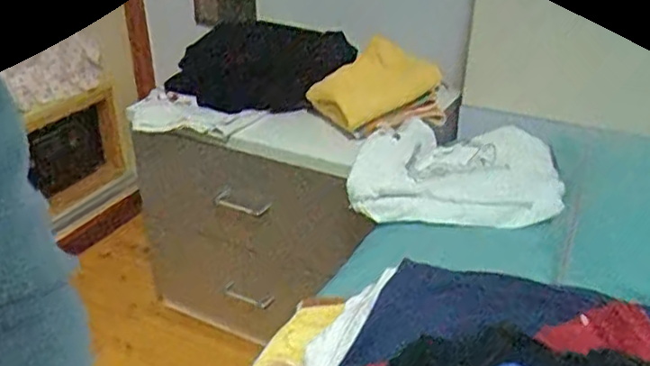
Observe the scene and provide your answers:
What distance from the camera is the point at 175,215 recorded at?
1421 mm

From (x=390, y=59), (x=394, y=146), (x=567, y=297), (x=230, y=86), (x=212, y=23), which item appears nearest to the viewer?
(x=567, y=297)

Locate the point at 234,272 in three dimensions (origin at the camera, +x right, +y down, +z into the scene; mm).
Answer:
(-178, 176, 1315)

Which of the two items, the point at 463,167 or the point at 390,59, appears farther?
the point at 390,59

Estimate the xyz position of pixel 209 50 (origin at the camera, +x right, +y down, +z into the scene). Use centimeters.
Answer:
(-24.9, -28.6, 143.7)

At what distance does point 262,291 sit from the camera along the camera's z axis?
4.130 ft

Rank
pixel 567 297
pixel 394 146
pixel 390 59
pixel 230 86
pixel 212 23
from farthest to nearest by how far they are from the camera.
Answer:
1. pixel 212 23
2. pixel 230 86
3. pixel 390 59
4. pixel 394 146
5. pixel 567 297

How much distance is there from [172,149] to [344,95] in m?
0.421

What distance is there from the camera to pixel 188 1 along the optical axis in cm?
159.9

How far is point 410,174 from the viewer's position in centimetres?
104.8

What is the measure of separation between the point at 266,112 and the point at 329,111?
7.54 inches

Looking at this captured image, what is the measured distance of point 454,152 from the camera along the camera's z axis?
109.7 centimetres

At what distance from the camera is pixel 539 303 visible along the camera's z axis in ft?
2.147

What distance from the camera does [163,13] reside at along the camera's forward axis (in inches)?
64.61

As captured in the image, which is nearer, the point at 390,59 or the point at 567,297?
the point at 567,297

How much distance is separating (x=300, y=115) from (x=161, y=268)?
497mm

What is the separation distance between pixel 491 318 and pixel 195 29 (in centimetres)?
115.3

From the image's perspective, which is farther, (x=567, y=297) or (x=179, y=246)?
(x=179, y=246)

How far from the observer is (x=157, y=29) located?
1658mm

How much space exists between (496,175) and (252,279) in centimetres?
50.6

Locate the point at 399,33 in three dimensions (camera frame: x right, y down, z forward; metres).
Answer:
(0.141, -0.283, 1.266)

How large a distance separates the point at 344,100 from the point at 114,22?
77.8cm

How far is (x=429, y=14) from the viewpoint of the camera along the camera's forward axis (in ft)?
4.103
